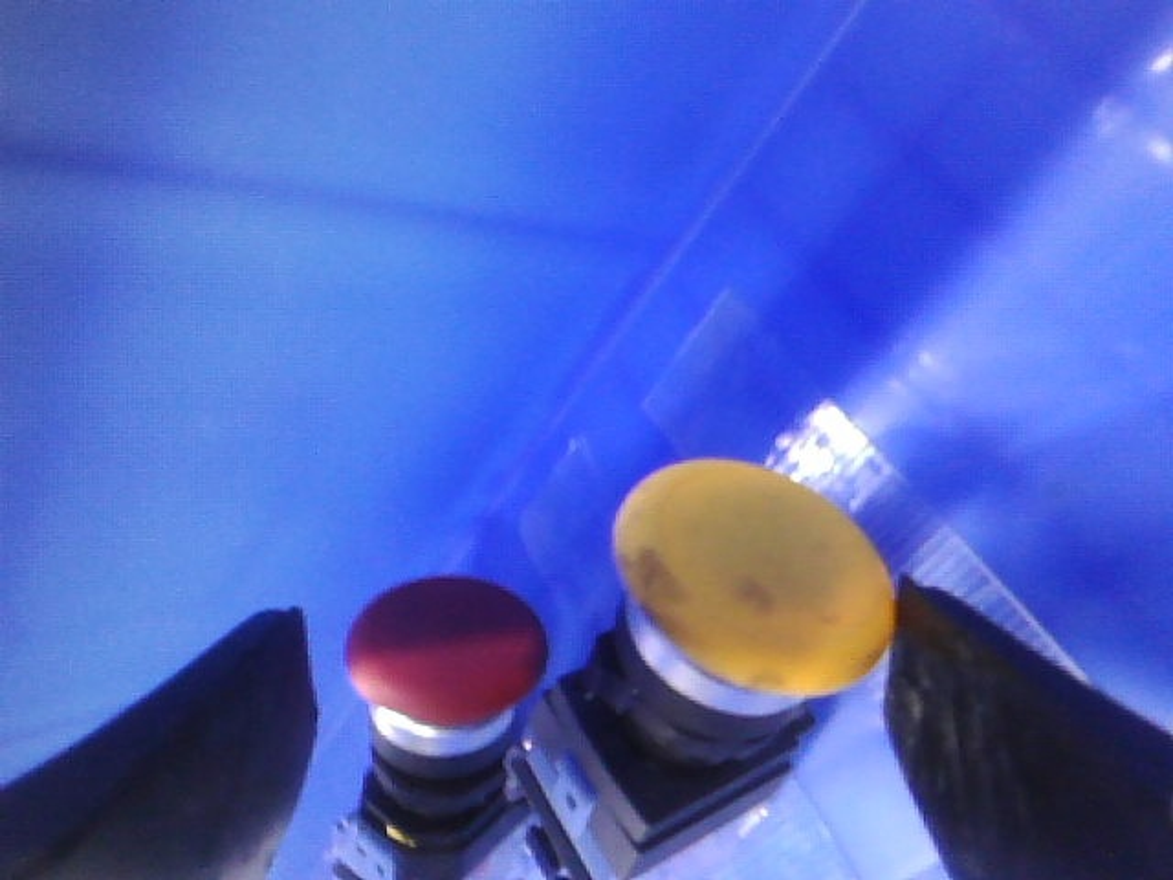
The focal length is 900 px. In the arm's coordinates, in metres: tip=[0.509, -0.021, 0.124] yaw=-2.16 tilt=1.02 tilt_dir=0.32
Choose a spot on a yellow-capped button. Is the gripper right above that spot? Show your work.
Yellow-capped button: pixel (763, 582)
Where the gripper would land: (661, 662)
Error right in the image ~ 0.012 m
Error up in the image ~ 0.011 m
Image right, in the arm's axes = (cos(yaw), sin(yaw)) = (cos(-2.16), sin(-2.16)) = (-0.556, -0.831)
Image up, in the arm's axes = (-sin(yaw), cos(yaw)) = (0.831, -0.556)
Move = error right * image right + error up * image up = 0.012 * (-0.556, -0.831) + 0.011 * (0.831, -0.556) = (0.002, -0.016) m
Goal = tip + move = (0.509, -0.021) + (0.002, -0.016) = (0.511, -0.037) m
Length of the move = sqrt(0.002**2 + (-0.016)**2) = 0.016 m
Lined up (within 0.02 m)? 0.016 < 0.02, so yes
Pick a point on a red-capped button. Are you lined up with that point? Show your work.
Red-capped button: pixel (446, 651)
Where the gripper would land: (661, 662)
Error right in the image ~ -0.061 m
Error up in the image ~ -0.001 m
Image right, in the arm's axes = (cos(yaw), sin(yaw)) = (cos(-2.16), sin(-2.16)) = (-0.556, -0.831)
Image up, in the arm's axes = (-sin(yaw), cos(yaw)) = (0.831, -0.556)
Move = error right * image right + error up * image up = -0.061 * (-0.556, -0.831) + (-0.001) * (0.831, -0.556) = (0.033, 0.051) m
Goal = tip + move = (0.509, -0.021) + (0.033, 0.051) = (0.542, 0.030) m
Length of the move = sqrt(0.033**2 + 0.051**2) = 0.061 m
Lined up (within 0.02 m)? 0.061 >= 0.02, so no
